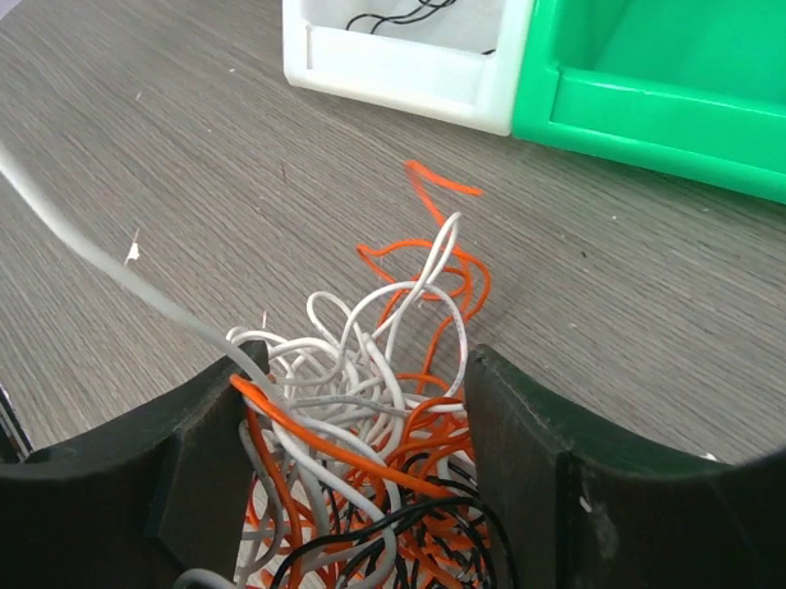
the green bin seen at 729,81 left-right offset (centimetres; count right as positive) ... +15
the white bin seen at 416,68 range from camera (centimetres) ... 23
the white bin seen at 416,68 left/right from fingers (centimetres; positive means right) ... +2
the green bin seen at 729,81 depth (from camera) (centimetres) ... 23
